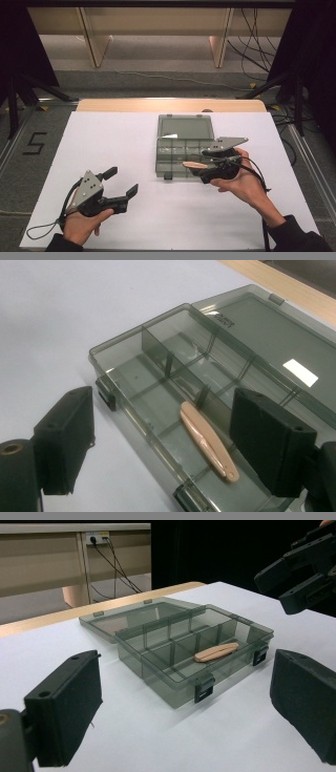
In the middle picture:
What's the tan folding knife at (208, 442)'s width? around 1.9 cm
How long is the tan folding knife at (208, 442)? around 8.0 cm
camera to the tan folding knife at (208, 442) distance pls around 20.0 cm
